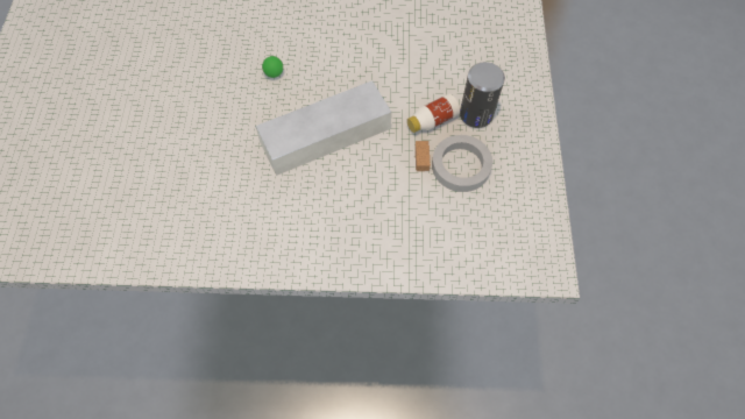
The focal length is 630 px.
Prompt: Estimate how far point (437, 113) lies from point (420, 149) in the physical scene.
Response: 7.7 cm

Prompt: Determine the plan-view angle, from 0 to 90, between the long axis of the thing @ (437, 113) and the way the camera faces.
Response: 58 deg

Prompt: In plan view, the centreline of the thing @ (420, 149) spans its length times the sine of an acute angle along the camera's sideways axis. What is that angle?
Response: 2 deg

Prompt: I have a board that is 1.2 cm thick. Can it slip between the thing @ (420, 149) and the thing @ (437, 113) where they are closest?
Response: yes

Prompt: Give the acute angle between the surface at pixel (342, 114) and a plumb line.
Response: 90 deg

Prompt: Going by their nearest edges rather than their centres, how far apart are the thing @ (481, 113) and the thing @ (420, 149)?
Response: 8.9 cm

